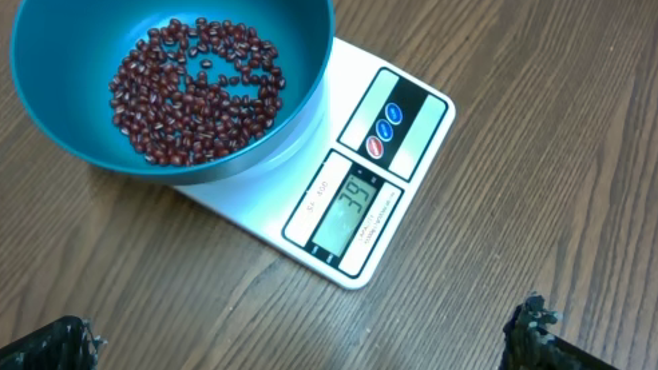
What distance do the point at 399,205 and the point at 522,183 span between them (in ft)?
0.30

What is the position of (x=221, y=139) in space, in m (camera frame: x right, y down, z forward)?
(-0.066, -0.028, 0.264)

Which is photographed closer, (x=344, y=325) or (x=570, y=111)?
(x=344, y=325)

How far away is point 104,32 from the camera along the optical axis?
0.877ft

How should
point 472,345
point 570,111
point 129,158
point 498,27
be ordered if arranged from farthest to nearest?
point 498,27
point 570,111
point 472,345
point 129,158

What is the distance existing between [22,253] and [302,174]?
0.648 ft

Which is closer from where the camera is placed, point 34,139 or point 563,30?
point 34,139

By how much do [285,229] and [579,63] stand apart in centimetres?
26.0

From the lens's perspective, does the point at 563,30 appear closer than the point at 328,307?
No

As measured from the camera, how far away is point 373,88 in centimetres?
30.5

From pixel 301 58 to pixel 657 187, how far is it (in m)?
0.26

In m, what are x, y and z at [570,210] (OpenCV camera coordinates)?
(0.164, 0.017, 0.304)

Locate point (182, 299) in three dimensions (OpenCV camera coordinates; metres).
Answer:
(-0.095, 0.074, 0.274)

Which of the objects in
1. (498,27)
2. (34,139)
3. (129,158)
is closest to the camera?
(129,158)

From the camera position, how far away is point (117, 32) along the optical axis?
0.898 ft

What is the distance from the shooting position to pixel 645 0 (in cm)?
36.4

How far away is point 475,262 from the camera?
0.951 feet

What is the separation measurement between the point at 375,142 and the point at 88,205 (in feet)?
0.66

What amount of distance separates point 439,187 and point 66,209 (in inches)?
10.22

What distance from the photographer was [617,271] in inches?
11.50

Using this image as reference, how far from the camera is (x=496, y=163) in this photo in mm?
313

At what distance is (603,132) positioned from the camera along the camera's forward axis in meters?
0.33

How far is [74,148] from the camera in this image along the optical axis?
0.639 ft
